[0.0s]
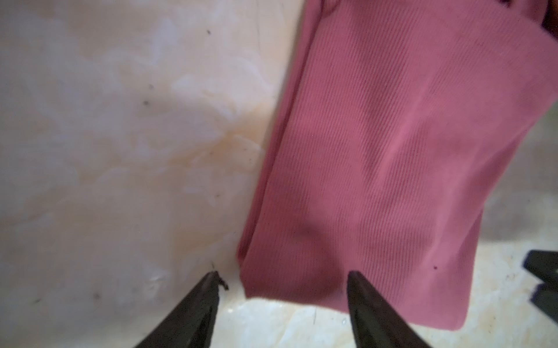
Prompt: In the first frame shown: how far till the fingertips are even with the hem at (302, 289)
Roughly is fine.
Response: 6 mm.

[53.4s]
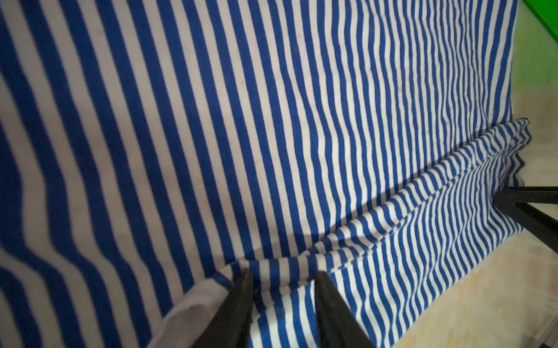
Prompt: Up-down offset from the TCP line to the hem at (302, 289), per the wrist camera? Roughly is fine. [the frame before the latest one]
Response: 12 mm down.

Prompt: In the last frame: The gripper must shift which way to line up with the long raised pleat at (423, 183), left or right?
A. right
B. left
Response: A. right

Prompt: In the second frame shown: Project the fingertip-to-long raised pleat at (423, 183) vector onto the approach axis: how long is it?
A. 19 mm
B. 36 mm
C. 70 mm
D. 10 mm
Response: C. 70 mm

